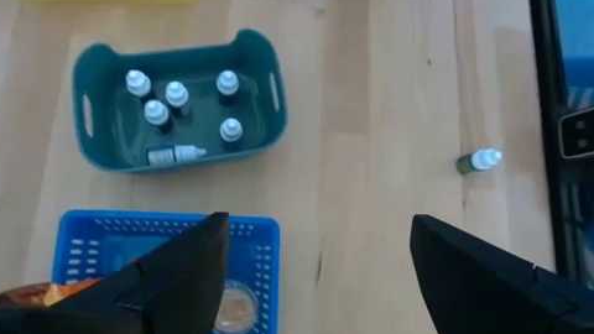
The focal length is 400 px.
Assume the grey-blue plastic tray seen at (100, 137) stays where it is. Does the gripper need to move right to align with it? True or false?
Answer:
False
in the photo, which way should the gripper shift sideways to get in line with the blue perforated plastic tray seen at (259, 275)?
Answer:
left
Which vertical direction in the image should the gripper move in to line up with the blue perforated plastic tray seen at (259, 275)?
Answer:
down
